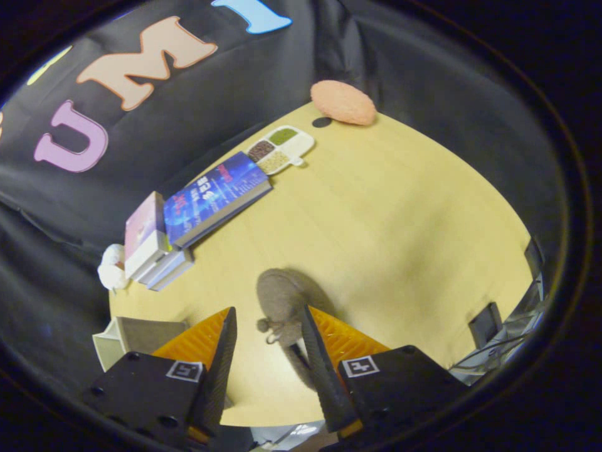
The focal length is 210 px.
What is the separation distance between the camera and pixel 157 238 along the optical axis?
36.4 centimetres

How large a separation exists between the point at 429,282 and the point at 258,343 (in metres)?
0.287

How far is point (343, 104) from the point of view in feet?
1.273

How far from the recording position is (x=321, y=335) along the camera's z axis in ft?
0.333

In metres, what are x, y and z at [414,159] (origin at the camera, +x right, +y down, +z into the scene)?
(0.232, -0.151, 0.346)

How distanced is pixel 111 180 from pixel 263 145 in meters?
0.598

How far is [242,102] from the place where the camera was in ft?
1.809

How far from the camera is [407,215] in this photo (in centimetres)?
30.6

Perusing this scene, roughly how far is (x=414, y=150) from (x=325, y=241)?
0.952 ft

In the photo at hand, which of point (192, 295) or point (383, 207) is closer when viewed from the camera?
point (383, 207)

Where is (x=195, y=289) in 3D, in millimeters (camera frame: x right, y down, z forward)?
(-224, 156, 381)

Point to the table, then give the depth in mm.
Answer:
(396,220), 310 mm

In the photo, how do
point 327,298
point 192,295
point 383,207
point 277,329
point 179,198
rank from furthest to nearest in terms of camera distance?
1. point 179,198
2. point 192,295
3. point 383,207
4. point 327,298
5. point 277,329

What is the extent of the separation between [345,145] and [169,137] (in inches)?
22.27

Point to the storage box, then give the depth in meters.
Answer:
[129, 339], 0.184 meters

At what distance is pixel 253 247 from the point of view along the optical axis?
38.2 centimetres

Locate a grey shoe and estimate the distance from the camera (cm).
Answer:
[281,301], 24.5 cm

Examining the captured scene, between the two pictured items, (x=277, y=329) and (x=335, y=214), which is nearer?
(x=277, y=329)

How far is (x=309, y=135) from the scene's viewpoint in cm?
47.4

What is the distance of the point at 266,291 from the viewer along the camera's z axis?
0.265 meters
